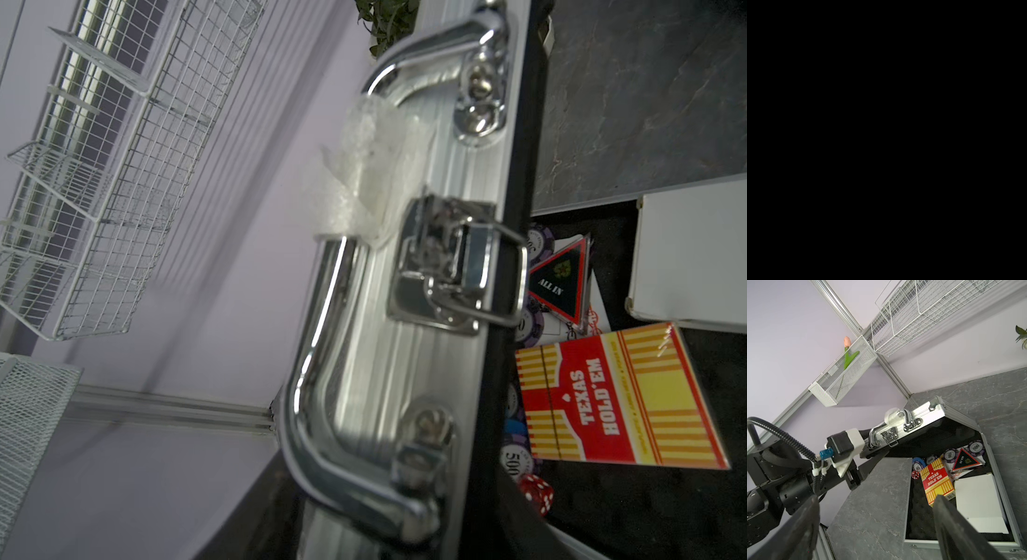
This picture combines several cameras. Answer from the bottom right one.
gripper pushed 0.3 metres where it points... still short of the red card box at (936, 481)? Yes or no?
no

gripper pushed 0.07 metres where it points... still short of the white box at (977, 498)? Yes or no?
yes

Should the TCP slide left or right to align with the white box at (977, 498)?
right

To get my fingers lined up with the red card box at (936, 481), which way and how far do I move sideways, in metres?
right by 0.130

